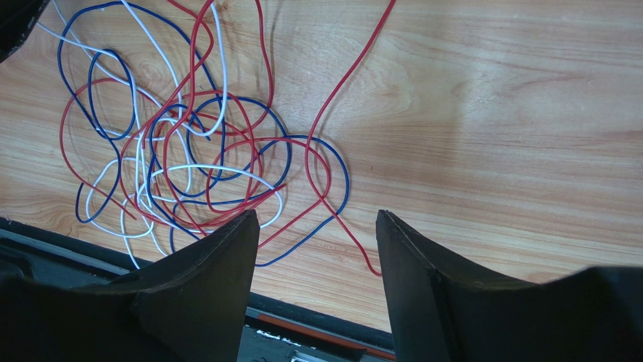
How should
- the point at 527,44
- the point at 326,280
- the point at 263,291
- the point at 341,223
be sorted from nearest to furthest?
the point at 527,44
the point at 341,223
the point at 326,280
the point at 263,291

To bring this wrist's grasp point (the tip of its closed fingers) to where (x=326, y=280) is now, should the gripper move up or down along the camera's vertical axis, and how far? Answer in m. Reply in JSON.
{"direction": "down", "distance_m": 0.056}

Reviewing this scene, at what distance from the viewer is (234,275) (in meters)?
0.107

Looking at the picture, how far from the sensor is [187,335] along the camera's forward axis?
71 millimetres

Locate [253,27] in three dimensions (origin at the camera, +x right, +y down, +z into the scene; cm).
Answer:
(-3.6, -8.6, 18.2)

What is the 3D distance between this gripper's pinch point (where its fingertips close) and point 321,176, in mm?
59

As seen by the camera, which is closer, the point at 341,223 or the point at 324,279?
the point at 341,223

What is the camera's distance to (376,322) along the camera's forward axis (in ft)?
0.777

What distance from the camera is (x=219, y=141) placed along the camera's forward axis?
0.218 metres

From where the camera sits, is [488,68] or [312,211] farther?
[312,211]

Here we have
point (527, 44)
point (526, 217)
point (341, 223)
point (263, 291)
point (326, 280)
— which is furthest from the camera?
point (263, 291)

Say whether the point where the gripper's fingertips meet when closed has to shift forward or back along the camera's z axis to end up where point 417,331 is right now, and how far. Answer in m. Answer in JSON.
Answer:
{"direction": "back", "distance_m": 0.065}

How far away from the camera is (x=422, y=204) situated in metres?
0.192

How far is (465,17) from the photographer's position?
151 millimetres

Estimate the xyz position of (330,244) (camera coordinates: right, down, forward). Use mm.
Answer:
(9, 44, 222)

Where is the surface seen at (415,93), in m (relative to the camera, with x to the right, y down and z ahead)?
(0.052, -0.045, 0.170)

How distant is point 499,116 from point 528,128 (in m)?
0.015

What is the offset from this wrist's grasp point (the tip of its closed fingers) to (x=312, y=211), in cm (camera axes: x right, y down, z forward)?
(-0.3, 0.4, 6.8)

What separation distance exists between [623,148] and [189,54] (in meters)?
0.238

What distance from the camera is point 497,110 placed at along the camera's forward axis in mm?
161

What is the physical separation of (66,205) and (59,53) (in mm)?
140

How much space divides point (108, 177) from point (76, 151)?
0.113ft

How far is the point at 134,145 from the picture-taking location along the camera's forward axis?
0.243 meters

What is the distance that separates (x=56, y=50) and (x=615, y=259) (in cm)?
37.8

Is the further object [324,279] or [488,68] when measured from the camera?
[324,279]

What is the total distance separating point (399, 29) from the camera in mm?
161

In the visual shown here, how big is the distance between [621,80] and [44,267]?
1.621 ft
